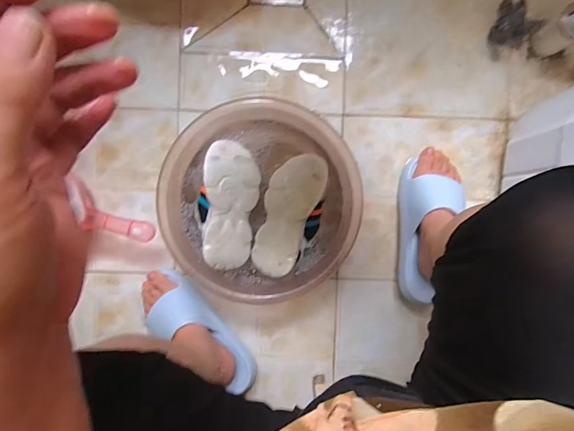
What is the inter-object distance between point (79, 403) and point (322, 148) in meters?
0.49

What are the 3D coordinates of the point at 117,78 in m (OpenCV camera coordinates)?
(-0.075, -0.060, 0.162)

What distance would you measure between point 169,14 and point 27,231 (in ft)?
2.23

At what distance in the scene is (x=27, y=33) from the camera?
11.4cm

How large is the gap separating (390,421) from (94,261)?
0.60m

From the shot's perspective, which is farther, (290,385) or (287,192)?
(290,385)

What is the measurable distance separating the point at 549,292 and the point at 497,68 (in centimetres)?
58.8

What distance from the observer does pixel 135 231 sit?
584mm

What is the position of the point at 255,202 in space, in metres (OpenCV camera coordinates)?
(-0.051, -0.021, 0.595)

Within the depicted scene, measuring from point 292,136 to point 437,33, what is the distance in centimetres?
33.7

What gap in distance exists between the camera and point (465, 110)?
0.66 metres

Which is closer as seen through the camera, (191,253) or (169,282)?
(191,253)

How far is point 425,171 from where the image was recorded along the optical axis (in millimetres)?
635

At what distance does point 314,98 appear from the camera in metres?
0.67

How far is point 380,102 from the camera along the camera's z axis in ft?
2.19

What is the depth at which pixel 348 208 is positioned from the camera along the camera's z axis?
57.1 centimetres

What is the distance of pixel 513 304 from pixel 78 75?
27.7 centimetres

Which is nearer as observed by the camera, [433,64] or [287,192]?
[287,192]

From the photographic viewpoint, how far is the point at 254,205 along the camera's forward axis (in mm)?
595

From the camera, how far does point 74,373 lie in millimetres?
172

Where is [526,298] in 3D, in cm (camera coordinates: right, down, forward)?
(15.0, 5.2, 22.8)
